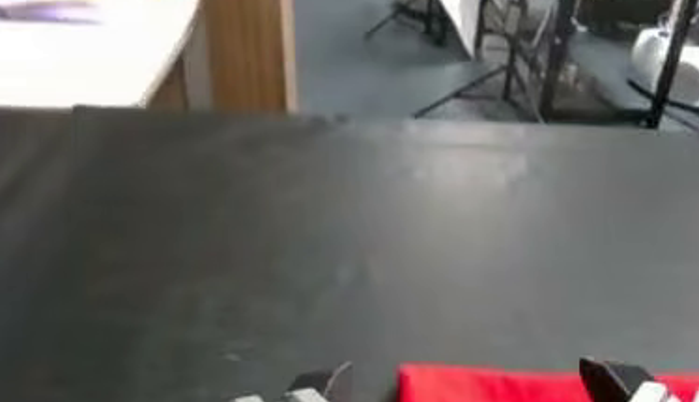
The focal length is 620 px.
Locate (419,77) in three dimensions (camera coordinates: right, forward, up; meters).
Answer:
(0.339, 2.906, 0.579)

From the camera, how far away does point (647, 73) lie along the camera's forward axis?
282.9cm

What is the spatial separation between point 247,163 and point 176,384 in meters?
0.222

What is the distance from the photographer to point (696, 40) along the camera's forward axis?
278.5 cm

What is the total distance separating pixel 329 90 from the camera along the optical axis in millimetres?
2740

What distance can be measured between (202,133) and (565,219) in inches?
12.08

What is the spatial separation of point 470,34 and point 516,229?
9.545 ft

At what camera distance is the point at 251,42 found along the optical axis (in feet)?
3.495

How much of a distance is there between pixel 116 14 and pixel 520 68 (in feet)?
7.048

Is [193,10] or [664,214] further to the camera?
[193,10]

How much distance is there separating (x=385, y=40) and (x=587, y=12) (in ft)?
4.659

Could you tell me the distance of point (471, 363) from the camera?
326 mm

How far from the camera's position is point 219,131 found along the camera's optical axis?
1.791 ft

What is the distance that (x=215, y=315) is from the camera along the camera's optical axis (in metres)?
0.357

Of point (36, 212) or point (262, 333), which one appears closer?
point (262, 333)

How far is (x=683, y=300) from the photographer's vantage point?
1.216ft

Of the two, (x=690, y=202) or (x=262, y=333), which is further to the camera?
(x=690, y=202)

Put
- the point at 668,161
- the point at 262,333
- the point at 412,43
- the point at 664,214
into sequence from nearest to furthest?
the point at 262,333, the point at 664,214, the point at 668,161, the point at 412,43

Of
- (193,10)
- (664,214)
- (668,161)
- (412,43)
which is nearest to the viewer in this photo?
(664,214)

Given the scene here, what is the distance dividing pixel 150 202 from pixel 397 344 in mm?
214

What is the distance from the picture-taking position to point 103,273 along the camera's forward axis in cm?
38.6

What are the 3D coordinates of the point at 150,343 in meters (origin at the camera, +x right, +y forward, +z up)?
(-0.103, 0.339, -0.075)

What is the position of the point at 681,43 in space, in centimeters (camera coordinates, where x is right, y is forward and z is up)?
(126.5, 219.8, 60.4)
